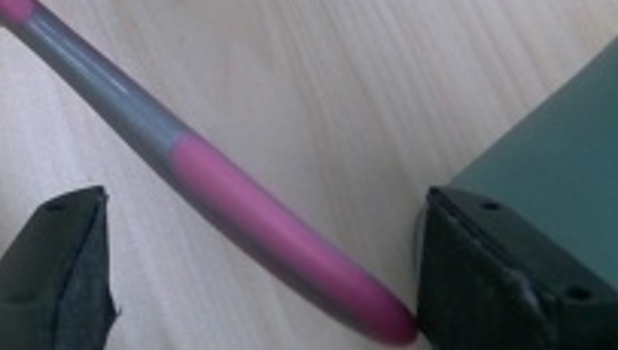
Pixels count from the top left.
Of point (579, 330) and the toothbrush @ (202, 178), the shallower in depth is point (579, 330).
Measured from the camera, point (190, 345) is 17 centimeters away.
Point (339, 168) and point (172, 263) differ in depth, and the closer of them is point (172, 263).
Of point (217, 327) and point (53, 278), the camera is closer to point (53, 278).
